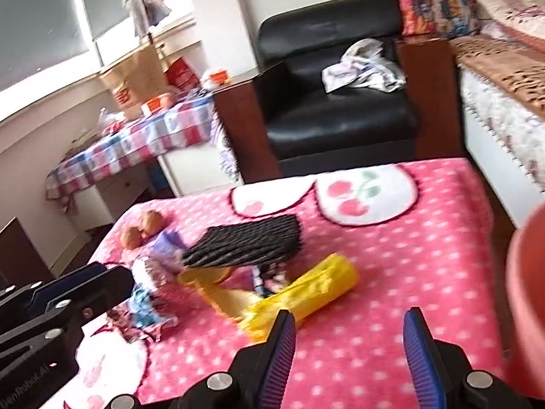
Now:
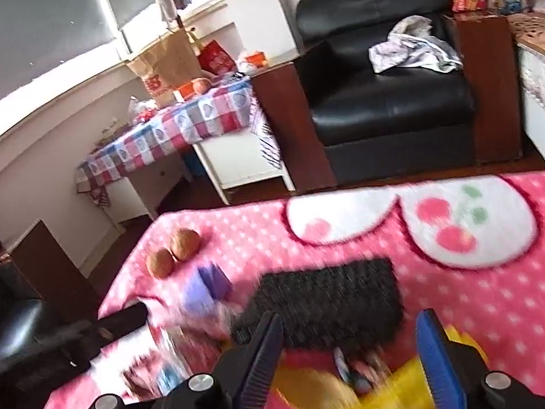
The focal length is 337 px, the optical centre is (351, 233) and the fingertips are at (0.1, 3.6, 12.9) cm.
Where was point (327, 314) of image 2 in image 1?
[247, 243]
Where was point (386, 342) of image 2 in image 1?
[286, 263]
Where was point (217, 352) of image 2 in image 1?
[173, 274]
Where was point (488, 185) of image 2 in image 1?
[384, 170]
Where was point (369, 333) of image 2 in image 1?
[274, 256]
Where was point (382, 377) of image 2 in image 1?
[284, 289]
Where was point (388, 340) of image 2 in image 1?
[287, 261]
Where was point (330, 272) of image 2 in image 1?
[254, 225]
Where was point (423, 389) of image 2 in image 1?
[307, 288]
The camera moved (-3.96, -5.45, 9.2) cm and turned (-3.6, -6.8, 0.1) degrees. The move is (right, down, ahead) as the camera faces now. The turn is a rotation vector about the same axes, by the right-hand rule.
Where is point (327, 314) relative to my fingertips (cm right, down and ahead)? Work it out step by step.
Match in image 1: (247, 243)
Lens distortion: small
Corrected for the turn = (247, 243) rotated by (3.6, 6.8, -0.1) degrees = (289, 222)
Parallax in y = 222 − 314 = -92 px
Pixels from centre = 222 − 233 = -11 px
Depth = (focal length × move down − pixels from centre × move ahead) ÷ parallax = (337 × (-5.45) − (-11) × 9.2) ÷ (-92) = (-1836.65 − (-101.2)) ÷ (-92) = -1735.45 ÷ (-92) = 18.9 cm
Right of the camera = (x − centre x) × depth ÷ focal length = (327 − 351) × 18.9 ÷ 337 = -1.3 cm
Down from the camera = (y − centre y) × depth ÷ focal length = (314 − 233) × 18.9 ÷ 337 = 4.5 cm
Offset = (right, down, depth) − fingertips = (-1.3, 4.5, 18.9) − (0.1, 3.6, 12.9) = (-1.4, 0.9, 6.0) cm
Would closing now pinch that exact spot? no
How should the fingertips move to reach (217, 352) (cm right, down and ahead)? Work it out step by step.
Match in image 1: (173, 274)
Lens distortion: too large to triangulate
Estimated depth ≈ 18.7 cm
Right of the camera ≈ -8.2 cm
Down from the camera ≈ 7.3 cm
Offset = (right, down, depth) − fingertips = (-8.2, 7.3, 18.7) − (0.1, 3.6, 12.9) = (-8.3, 3.7, 5.8) cm
Would closing now pinch that exact spot? no
